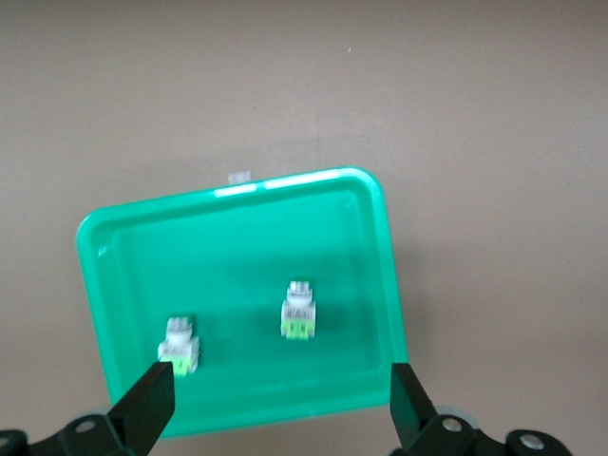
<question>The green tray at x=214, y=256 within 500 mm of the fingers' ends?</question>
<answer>Yes</answer>
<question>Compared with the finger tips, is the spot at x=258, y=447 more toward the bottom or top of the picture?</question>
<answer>Bottom</answer>
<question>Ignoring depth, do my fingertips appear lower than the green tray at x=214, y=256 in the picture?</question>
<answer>Yes</answer>
